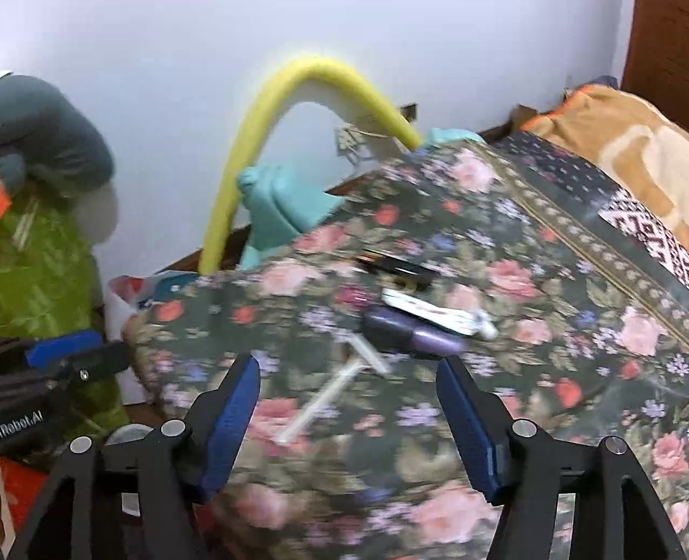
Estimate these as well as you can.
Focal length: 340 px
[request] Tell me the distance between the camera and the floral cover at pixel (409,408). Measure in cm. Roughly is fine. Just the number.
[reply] 23
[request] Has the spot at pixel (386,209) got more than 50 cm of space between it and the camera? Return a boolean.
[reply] false
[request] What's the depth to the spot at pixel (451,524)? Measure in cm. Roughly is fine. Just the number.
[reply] 19
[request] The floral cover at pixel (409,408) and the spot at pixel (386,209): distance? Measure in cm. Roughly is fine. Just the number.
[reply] 22
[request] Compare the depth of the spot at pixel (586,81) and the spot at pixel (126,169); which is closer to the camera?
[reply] spot at pixel (126,169)
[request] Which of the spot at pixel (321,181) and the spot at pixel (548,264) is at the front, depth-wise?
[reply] spot at pixel (548,264)
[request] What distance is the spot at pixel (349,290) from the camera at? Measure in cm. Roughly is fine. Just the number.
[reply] 29
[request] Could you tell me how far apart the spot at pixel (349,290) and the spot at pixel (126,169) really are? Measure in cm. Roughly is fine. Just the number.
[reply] 72
